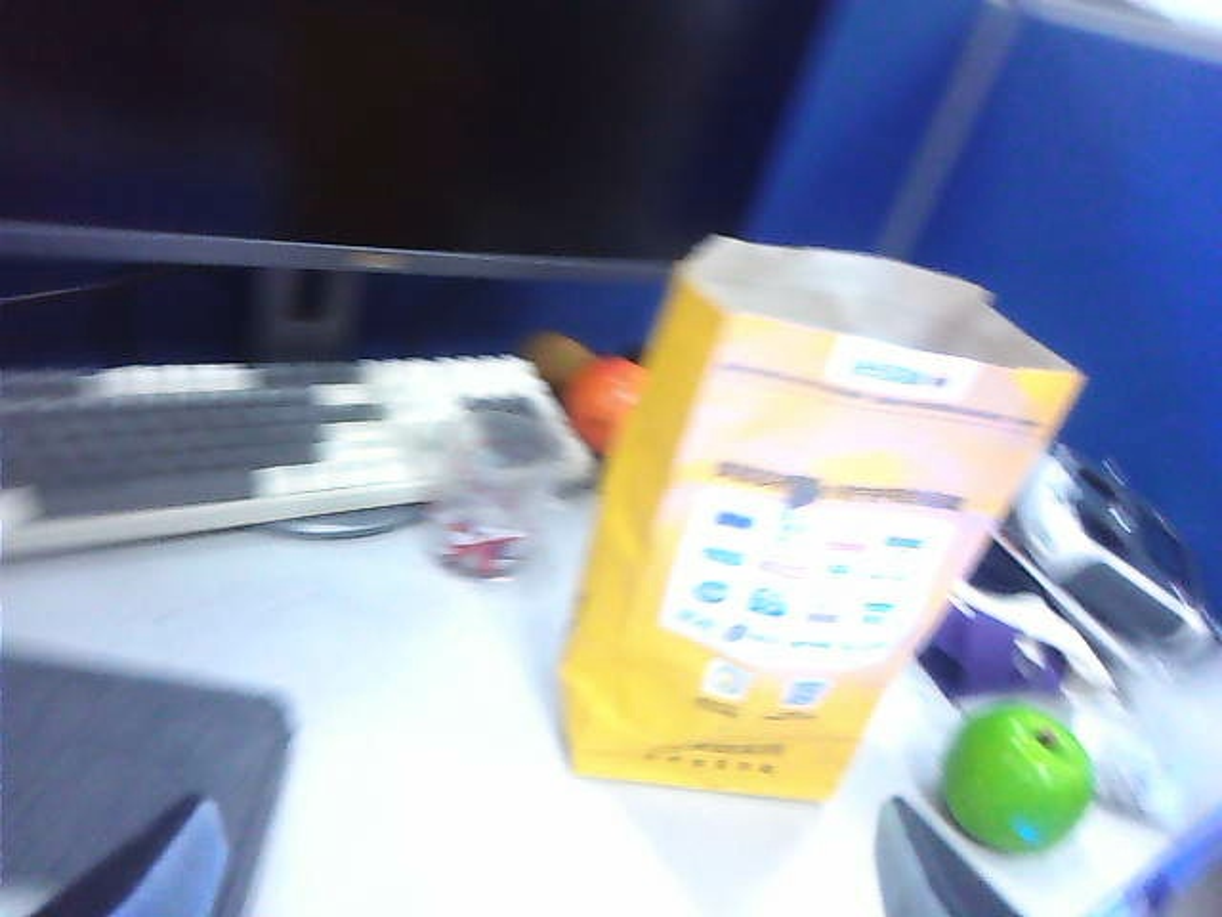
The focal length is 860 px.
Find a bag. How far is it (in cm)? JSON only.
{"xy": [812, 554], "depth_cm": 37.6}
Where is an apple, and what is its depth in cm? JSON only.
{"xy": [1020, 772], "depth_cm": 46.9}
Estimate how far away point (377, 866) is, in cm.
38.9
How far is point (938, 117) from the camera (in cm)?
86.9
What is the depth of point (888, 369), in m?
0.330
